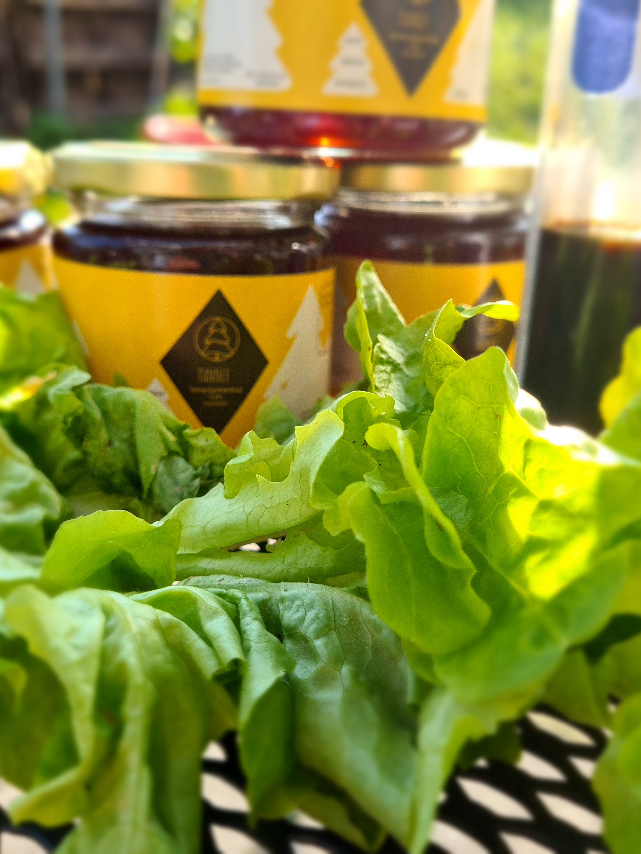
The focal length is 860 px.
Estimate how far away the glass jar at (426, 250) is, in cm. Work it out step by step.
Edge pixels: (533, 151), (333, 391)
True span ≈ 12.1 cm
Span in pixels = √((533 - 333)² + (391 - 151)²) = 312 px
Depth = focal length · true span / span in pixels = 860 · 12.1 / 312 = 33.4 cm
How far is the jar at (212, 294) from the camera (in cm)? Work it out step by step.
Edge pixels: (229, 147), (231, 446)
True span ≈ 9.2 cm
Span in pixels = √((231 - 229)² + (446 - 147)²) = 299 px
Depth = focal length · true span / span in pixels = 860 · 9.2 / 299 = 26.5 cm
